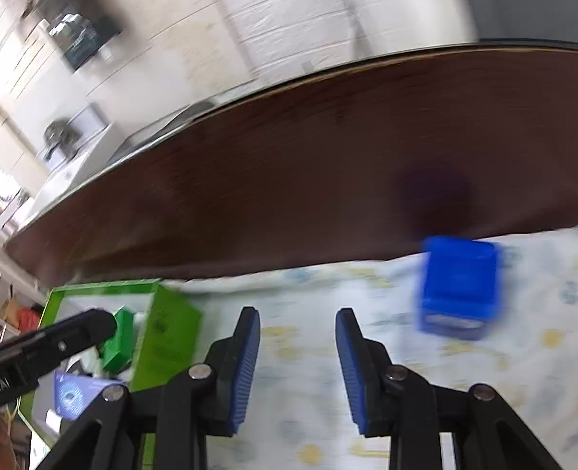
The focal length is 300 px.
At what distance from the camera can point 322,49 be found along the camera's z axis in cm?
55.6

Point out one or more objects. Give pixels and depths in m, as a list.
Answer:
- blue box (459, 286): 0.152 m
- dark wooden board (346, 160): 0.161 m

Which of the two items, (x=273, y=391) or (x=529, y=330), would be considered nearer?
(x=529, y=330)

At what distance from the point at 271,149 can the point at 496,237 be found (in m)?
0.177

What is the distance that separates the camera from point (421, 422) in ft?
0.189

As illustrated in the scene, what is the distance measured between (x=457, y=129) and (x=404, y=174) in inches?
1.69

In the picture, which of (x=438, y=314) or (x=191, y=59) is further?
(x=191, y=59)

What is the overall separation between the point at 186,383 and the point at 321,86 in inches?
5.25

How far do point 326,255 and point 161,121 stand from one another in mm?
695

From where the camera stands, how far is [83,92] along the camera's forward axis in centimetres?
61.7

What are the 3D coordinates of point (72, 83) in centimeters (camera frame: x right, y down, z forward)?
(-62.1, -43.4, 58.6)

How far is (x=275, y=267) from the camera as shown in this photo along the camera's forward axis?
25.5 centimetres

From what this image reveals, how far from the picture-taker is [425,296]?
15.8 cm

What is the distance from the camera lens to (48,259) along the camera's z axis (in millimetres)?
318

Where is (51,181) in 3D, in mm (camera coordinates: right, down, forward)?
(-824, -191, 763)

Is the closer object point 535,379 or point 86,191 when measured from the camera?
point 535,379

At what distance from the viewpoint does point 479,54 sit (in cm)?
9.7

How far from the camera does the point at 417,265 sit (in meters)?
0.213
